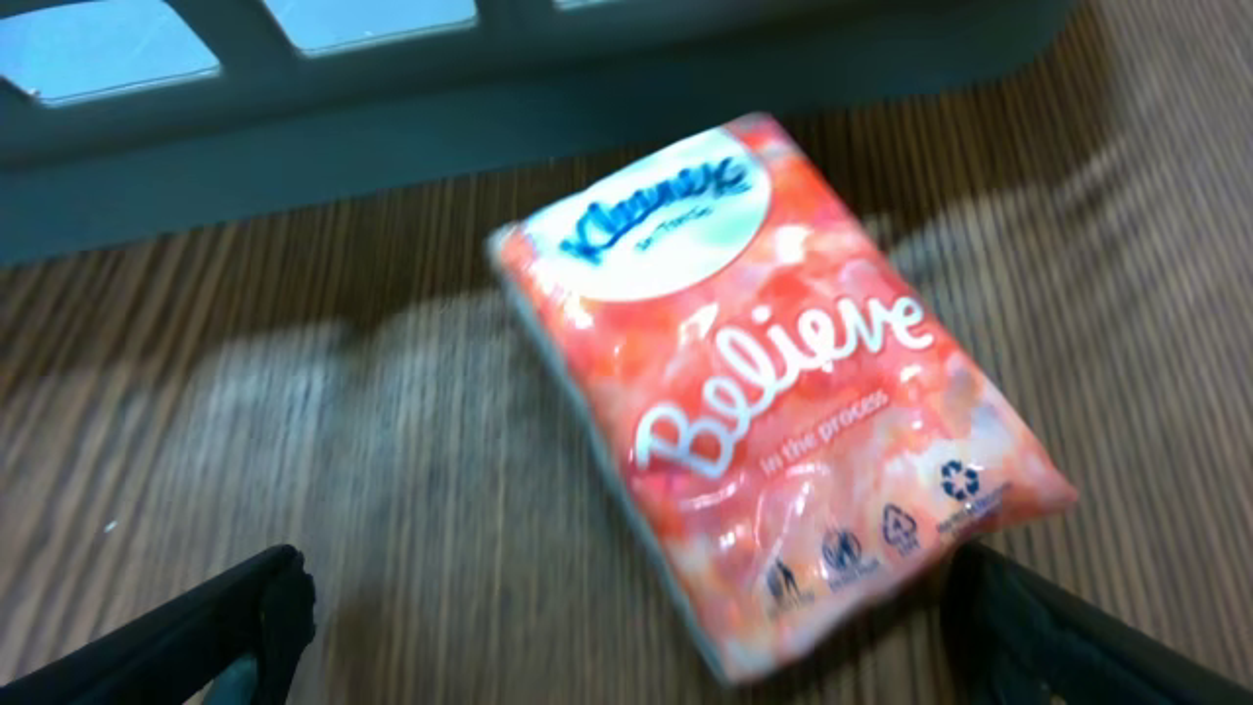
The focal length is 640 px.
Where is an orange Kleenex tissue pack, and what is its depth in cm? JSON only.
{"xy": [774, 373], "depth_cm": 8.4}
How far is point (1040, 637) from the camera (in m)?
0.07
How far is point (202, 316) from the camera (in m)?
0.13
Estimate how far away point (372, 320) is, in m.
0.13
